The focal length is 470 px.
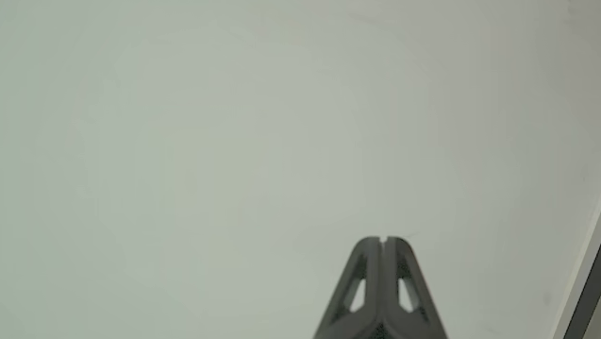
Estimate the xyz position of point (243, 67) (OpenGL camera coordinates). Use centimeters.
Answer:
(-7.3, 13.4, -65.8)

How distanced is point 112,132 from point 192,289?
28.7 centimetres

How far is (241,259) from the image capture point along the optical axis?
31.06 inches

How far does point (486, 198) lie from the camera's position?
2.303ft

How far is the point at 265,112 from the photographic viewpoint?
68.1 centimetres

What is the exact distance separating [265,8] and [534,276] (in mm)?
612

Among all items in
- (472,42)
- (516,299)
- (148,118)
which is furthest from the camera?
(516,299)

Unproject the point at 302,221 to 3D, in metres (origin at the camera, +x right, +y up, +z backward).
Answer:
(0.002, -0.083, -0.748)

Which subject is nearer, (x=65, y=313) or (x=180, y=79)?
(x=180, y=79)

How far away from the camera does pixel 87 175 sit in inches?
29.42

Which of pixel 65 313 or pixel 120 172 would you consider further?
pixel 65 313

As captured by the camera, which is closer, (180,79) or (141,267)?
(180,79)

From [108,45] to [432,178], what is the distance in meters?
0.476

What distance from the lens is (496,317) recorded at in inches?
31.43

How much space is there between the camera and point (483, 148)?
668 mm

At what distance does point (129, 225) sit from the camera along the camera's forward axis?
777mm

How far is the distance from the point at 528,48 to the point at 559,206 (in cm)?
26.7

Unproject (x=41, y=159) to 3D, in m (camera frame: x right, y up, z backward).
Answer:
(-0.368, 0.012, -0.742)

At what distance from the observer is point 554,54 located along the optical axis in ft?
1.980

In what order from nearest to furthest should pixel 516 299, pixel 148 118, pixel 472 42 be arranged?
pixel 472 42 → pixel 148 118 → pixel 516 299

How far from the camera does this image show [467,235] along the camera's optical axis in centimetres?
73.1

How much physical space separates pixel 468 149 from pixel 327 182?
22.0cm

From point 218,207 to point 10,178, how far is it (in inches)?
11.78
